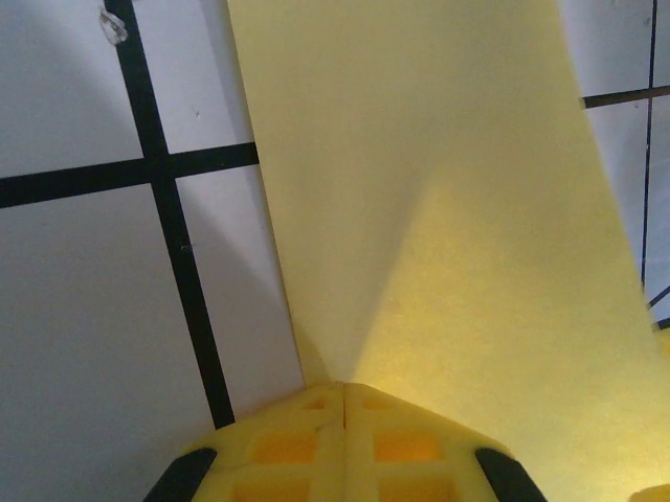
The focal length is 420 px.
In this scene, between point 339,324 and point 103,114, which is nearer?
point 103,114

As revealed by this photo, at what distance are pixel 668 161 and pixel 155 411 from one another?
0.235 meters

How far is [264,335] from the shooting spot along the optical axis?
0.082 metres

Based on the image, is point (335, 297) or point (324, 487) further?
point (335, 297)

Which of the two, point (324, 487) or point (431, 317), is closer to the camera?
point (324, 487)

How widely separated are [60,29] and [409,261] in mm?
80

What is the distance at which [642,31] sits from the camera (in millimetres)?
160

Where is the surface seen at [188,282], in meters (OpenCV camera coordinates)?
(-0.025, 0.005, 0.073)

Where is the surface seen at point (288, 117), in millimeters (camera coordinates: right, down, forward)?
(-9, -26, 79)

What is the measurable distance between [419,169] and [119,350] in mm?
75

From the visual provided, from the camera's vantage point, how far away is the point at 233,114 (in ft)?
0.240

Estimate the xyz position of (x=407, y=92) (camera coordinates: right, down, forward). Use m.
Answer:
(0.017, -0.037, 0.096)

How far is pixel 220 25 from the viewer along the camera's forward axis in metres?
0.070

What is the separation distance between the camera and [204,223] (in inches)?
2.87

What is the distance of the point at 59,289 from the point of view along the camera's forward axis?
6.1 centimetres

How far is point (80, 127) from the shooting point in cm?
6.0

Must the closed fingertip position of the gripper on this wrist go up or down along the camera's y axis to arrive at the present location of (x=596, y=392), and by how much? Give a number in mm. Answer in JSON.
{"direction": "down", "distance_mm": 22}

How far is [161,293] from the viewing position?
70mm

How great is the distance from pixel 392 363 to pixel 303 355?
0.088 ft

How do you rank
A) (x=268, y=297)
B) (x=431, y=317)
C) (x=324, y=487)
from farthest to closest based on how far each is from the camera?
(x=431, y=317) → (x=268, y=297) → (x=324, y=487)

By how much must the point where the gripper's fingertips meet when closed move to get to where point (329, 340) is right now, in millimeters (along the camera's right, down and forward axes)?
(-2, -15, -2)

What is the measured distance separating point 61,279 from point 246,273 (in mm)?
30

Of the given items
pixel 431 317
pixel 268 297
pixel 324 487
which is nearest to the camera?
pixel 324 487

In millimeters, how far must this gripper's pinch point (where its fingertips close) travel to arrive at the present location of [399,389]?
20

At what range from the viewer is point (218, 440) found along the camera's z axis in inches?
2.63

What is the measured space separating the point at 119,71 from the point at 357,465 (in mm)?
69

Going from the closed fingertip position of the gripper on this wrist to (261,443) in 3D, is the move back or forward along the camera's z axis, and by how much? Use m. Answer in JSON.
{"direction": "back", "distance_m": 0.023}
